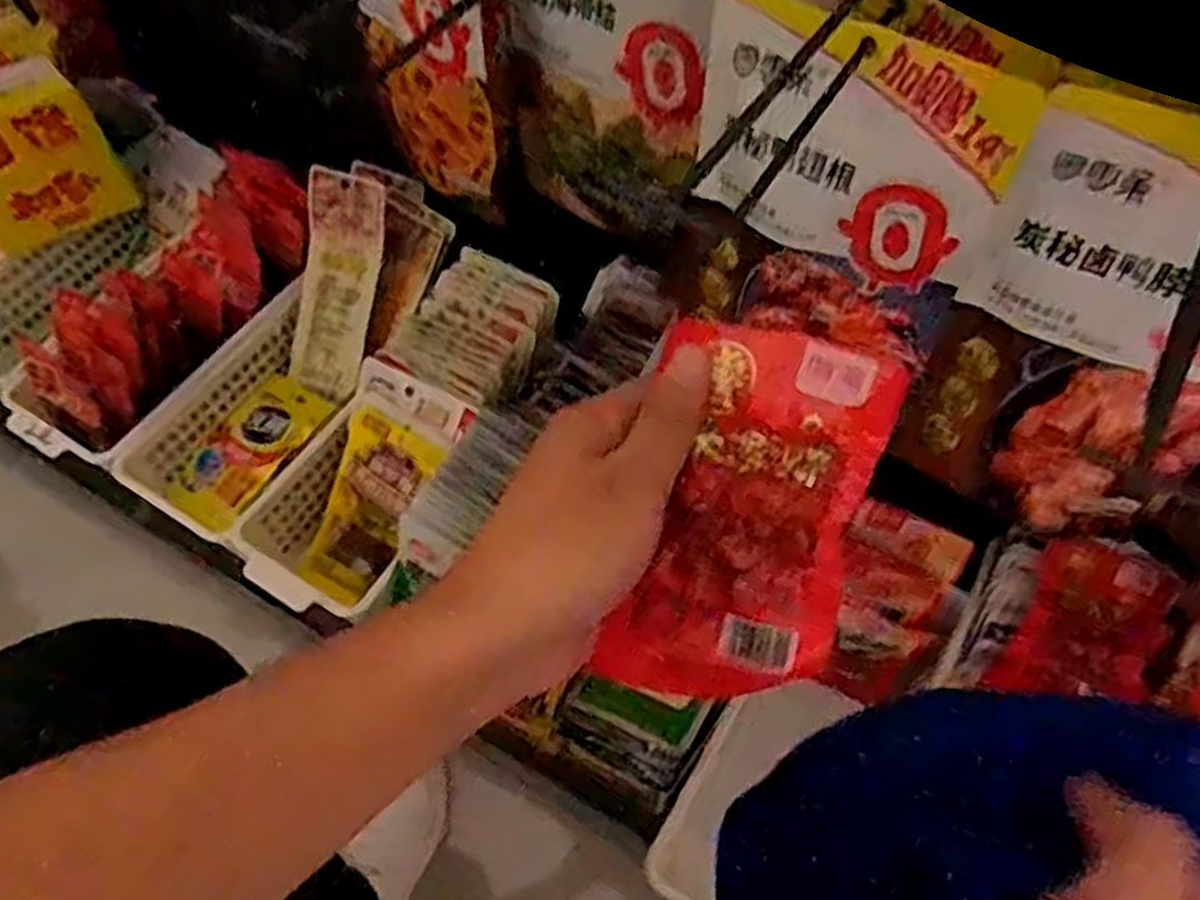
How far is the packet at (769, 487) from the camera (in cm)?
30.1
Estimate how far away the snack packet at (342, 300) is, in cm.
72.2
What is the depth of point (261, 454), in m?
0.700
